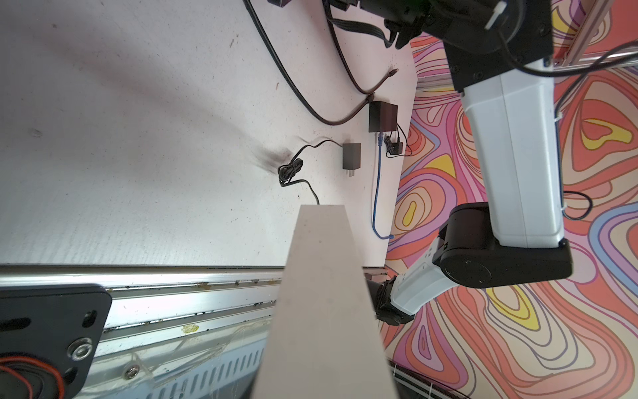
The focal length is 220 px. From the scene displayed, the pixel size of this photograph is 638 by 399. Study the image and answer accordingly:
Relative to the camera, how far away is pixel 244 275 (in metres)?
0.28

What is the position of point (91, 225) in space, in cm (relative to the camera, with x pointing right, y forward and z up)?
(-16.4, 15.9, -2.0)

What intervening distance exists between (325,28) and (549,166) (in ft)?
1.11

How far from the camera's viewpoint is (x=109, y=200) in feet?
0.54

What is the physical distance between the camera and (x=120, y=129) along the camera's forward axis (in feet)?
0.54

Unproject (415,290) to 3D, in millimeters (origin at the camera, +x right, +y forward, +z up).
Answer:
(178, 418, -166)

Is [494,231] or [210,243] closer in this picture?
[210,243]

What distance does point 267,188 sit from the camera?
296 millimetres

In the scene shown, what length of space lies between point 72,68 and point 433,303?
0.91 meters

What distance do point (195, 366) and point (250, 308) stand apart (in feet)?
0.26

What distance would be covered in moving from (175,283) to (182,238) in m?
0.04

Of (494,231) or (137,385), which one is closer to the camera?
(137,385)

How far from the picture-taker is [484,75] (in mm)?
172

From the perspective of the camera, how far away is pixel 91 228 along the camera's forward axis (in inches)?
6.28

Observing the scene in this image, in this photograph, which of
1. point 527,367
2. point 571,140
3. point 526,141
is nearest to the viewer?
point 526,141

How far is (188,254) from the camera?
0.22 metres

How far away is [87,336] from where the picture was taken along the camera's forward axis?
156 mm

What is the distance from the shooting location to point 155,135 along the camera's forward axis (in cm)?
18.4

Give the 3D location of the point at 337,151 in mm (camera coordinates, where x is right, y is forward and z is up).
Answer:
(32, 435, 82)

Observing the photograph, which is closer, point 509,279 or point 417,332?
point 509,279

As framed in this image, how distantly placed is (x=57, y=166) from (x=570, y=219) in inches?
39.43

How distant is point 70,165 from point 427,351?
0.92 meters

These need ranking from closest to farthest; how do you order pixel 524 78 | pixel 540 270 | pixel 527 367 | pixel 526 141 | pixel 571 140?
pixel 524 78 → pixel 526 141 → pixel 540 270 → pixel 527 367 → pixel 571 140
